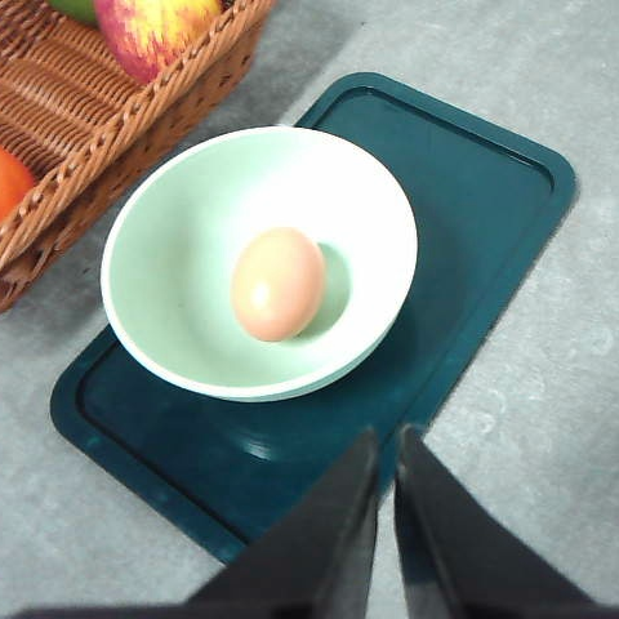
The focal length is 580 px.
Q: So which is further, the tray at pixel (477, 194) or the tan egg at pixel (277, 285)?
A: the tray
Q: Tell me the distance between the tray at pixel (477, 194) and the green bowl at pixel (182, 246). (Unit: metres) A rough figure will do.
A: 0.16 m
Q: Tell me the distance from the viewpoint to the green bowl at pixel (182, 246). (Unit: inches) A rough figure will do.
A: 11 in
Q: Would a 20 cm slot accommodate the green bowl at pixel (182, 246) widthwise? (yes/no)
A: yes
